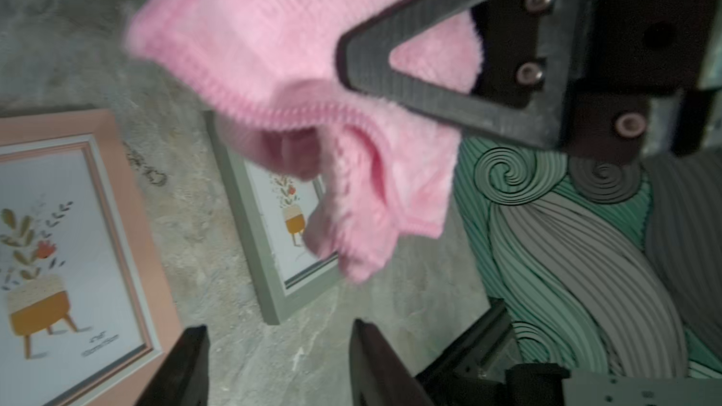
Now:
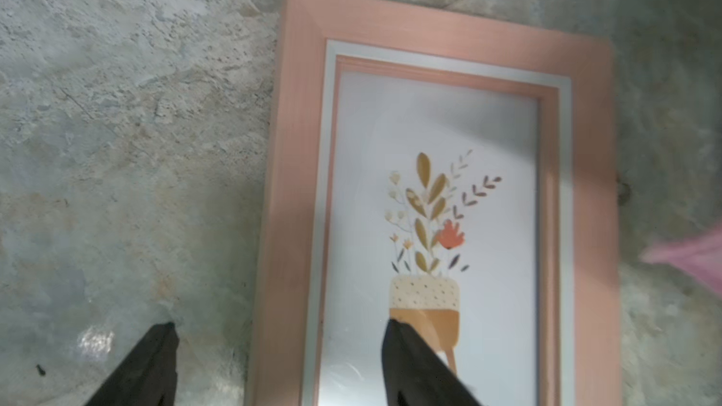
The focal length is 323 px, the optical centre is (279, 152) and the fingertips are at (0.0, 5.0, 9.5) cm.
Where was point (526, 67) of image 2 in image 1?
[62, 136]
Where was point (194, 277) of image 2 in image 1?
out of view
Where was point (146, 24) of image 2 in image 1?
out of view
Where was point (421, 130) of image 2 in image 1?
out of view
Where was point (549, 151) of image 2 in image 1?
[96, 175]
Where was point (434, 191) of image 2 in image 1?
[23, 228]
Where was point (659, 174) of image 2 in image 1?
[179, 162]
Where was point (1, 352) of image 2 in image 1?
out of view
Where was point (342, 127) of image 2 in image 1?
out of view
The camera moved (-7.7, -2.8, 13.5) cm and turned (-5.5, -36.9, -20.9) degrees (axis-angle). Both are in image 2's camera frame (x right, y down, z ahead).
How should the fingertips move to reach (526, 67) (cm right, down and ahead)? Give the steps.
Match in image 1: (62, 136)
Lens distortion: small
Without the rotation = (62, 136) rotated by (5.5, 36.9, 20.9) degrees = (313, 79)
Parallax in x = 313 - 526 = -213 px
Pixels from centre = 313 - 279 = 34 px
Depth = (focal length * move right - pixels from centre * move ahead) / parallax = (323 * (-7.7) - 34 * 13.5) / (-213) = (-2487.1 - 459) / (-213) = -2946.1 / (-213) = 13.8 cm
Right of the camera ~ 10.6 cm
Down from the camera ~ -3.4 cm
From the fingertips = (right, down, depth) - fingertips = (10.6, -3.4, 13.8) - (0.0, 5.0, 9.5) = (10.6, -8.4, 4.3) cm
Would closing now pinch that exact spot? no
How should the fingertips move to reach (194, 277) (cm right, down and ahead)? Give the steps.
Match in image 1: out of view, so can't triangulate
Depth ~ 12.8 cm
Right of the camera ~ -3.4 cm
Down from the camera ~ 4.6 cm
From the fingertips = (right, down, depth) - fingertips = (-3.4, 4.6, 12.8) - (0.0, 5.0, 9.5) = (-3.4, -0.4, 3.3) cm
Would closing now pinch that exact spot? no
